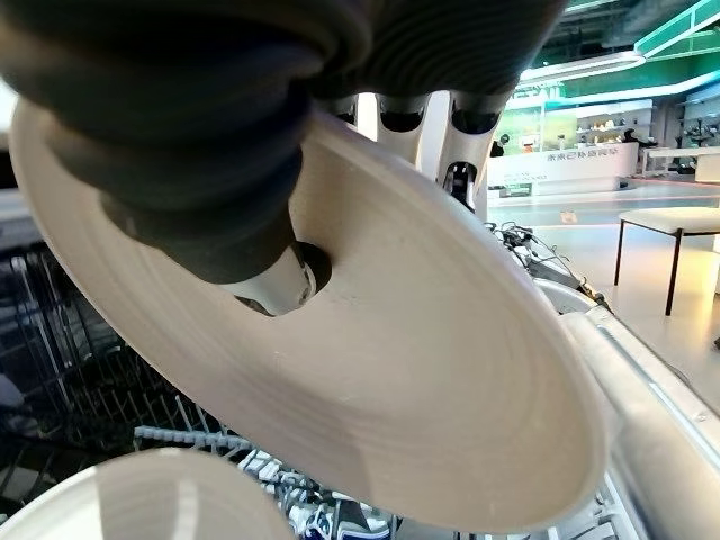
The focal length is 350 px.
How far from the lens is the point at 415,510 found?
0.163m

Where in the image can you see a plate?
(372, 372)

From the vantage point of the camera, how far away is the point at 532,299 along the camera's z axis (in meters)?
0.081

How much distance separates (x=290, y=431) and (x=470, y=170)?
164 millimetres

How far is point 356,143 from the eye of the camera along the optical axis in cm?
7.2

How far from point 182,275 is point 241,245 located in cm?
11.0

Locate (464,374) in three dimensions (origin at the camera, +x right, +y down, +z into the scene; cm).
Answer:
(4.5, 3.3, 13.3)

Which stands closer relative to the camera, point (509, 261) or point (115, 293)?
point (509, 261)

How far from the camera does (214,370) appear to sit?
0.661ft

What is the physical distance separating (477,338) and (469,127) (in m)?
0.068

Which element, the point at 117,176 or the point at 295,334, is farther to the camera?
the point at 295,334

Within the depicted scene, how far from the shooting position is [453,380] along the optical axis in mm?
138

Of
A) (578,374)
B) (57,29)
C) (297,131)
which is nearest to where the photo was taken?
(57,29)

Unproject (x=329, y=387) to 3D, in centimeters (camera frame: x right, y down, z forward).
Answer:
(-0.7, 5.3, 18.8)

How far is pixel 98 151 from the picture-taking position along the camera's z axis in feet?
0.165

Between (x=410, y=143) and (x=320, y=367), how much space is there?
115mm

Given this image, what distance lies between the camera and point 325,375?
0.605ft

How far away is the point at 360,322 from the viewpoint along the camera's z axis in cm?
15.1
